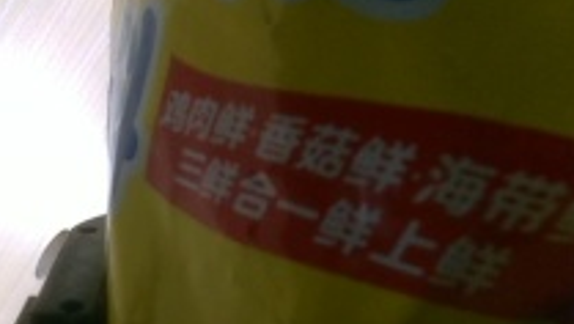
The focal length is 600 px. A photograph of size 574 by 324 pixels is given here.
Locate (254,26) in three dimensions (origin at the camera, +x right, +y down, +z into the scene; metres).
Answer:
(-0.003, -0.013, 0.059)

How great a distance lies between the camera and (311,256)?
58 mm

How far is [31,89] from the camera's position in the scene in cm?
32.8

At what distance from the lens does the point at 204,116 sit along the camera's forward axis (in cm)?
6.2

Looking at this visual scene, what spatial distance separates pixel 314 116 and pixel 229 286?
0.020 meters

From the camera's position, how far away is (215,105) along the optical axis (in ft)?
0.202

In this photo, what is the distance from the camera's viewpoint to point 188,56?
0.063 m

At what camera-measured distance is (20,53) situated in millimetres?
303

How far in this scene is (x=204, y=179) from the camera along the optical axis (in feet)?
0.205

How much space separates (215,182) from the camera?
0.203ft

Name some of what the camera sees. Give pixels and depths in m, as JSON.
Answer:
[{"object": "yellow packet", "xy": [418, 234], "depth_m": 0.055}]

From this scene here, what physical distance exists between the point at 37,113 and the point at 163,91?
314mm

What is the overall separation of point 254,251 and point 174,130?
1.6 cm

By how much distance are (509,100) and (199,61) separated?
29 mm

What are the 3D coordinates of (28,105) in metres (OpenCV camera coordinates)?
(-0.151, -0.034, 0.334)
